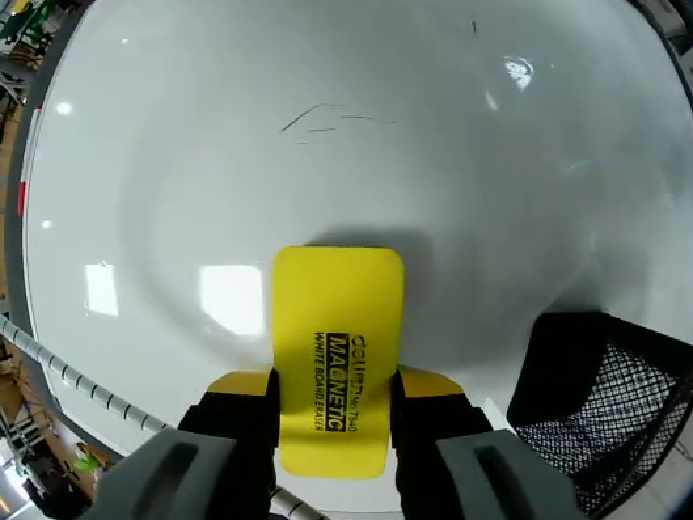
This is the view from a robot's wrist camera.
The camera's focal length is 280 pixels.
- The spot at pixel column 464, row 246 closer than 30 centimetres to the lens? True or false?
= true
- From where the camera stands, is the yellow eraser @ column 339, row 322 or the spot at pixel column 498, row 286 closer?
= yellow eraser @ column 339, row 322
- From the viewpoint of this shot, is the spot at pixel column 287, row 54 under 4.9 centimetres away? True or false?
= false
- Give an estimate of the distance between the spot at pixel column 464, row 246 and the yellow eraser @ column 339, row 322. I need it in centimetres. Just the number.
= 7.2
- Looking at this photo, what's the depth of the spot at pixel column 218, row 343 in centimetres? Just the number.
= 13.5
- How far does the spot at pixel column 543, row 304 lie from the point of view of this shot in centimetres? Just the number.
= 12.4
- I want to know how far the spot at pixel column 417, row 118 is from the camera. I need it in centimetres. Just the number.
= 12.1
